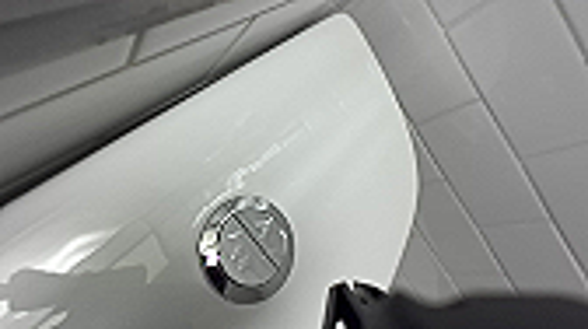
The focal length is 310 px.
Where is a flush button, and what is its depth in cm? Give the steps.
Position in the image: (246, 246)
Edge pixels: (245, 197), (245, 302)
Size in the image = 302 - 197 = 105 px
True size: about 5.7 cm
Distance = focal length * true size / size in the image = 310 * 5.7 / 105 = 16.8 cm
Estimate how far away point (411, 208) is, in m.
0.274
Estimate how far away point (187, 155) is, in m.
0.170
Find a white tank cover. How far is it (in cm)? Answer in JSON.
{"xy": [351, 159], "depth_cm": 24.2}
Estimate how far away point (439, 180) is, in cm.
38.2
